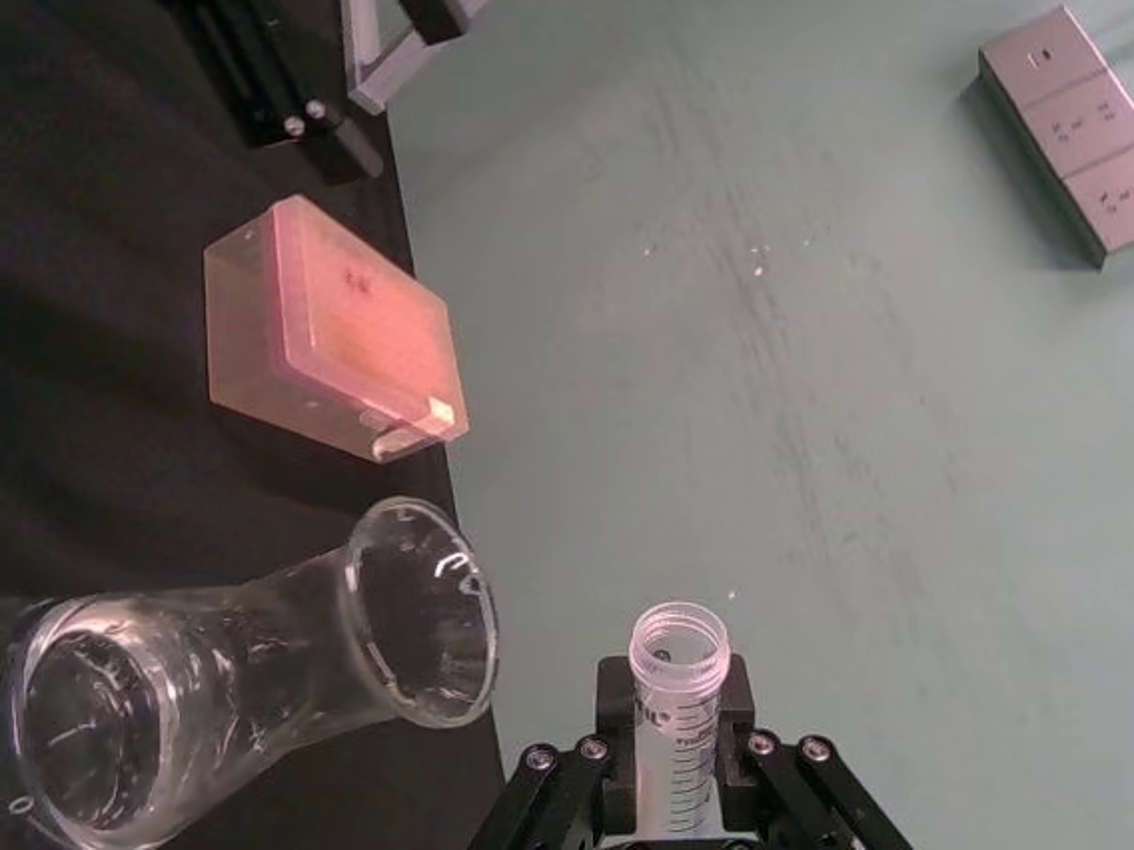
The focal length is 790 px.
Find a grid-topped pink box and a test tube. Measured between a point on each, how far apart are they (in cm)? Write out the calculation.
Grid-topped pink box: pixel (330, 344), depth: about 32.1 cm
Test tube: pixel (681, 653), depth: about 14.6 cm
Difference in the image plane: about 15.1 cm
Depth difference = 32.1 - 14.6 = 17.5 cm
Straight-line distance = sqrt(difference in the image plane^2 + depth difference^2) = sqrt(15.1^2 + 17.5^2) = 23.1 cm
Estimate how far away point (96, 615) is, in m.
0.156
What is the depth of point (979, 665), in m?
0.648
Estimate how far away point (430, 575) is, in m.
0.160
